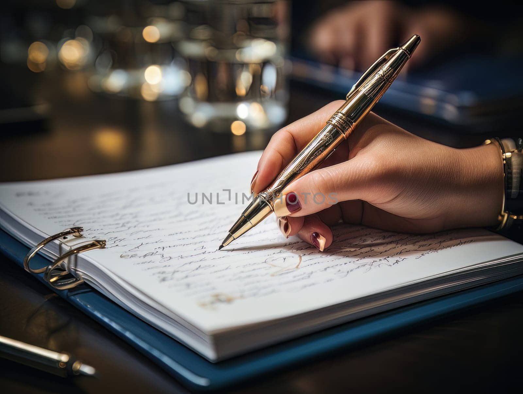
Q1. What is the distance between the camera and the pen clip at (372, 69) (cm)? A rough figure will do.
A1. 39 cm.

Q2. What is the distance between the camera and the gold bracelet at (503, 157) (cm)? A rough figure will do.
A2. 41 cm.

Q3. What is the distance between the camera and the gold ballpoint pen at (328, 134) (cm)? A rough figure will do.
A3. 38 cm.

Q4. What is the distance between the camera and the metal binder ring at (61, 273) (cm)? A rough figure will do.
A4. 37 cm.

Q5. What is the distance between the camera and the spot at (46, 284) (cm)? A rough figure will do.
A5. 37 cm.

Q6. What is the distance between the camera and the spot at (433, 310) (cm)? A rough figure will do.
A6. 35 cm.

